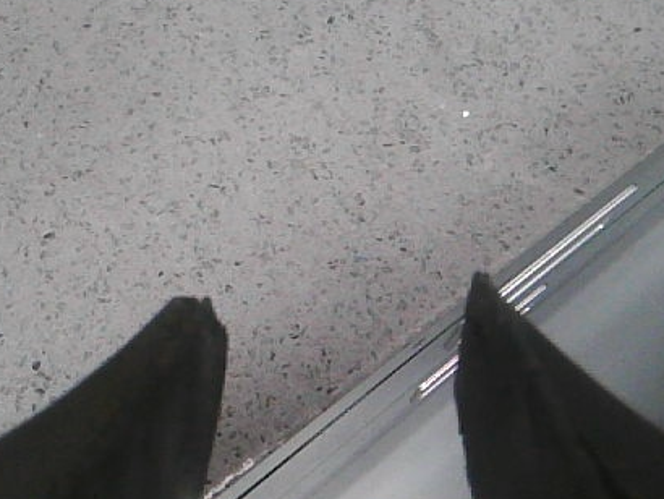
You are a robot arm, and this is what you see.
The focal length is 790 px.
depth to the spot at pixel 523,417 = 9.6 cm
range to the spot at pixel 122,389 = 9.2 cm
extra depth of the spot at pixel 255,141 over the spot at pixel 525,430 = 18.0 cm
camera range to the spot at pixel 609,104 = 28.2 cm
